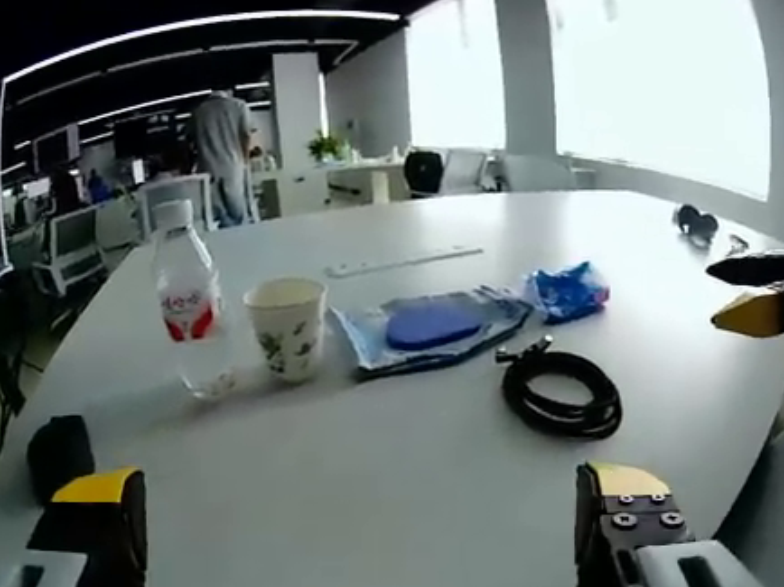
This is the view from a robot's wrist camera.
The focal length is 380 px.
[request] If you measured the paper cup @ (279, 322) with a tape, what would you get along its longest side?
A) 2 centimeters
B) 5 centimeters
C) 1 centimeter
D) 10 centimeters
[reply] D
[request] Camera-to-plastic bottle @ (190, 304) range?
A) 29 centimeters
B) 18 centimeters
C) 46 centimeters
[reply] A
[request] For a two-finger grasp, how wide is the paper cup @ (279, 322)?
A) 3 centimeters
B) 6 centimeters
[reply] B
[request] Which has the larger distance to the camera, the thin white strip @ (309, 11) or the paper cup @ (279, 322)?
A) the paper cup
B) the thin white strip
[reply] B
